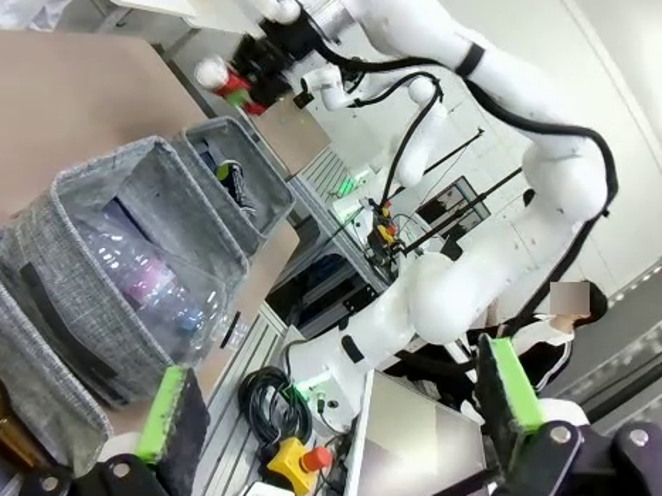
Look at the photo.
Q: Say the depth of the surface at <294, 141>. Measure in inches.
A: 88.7
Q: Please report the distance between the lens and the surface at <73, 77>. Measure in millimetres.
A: 721
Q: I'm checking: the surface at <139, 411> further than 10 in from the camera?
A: yes
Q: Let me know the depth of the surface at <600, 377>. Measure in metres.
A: 2.836
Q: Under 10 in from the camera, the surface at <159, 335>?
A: no
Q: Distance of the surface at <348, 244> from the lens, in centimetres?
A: 194.9
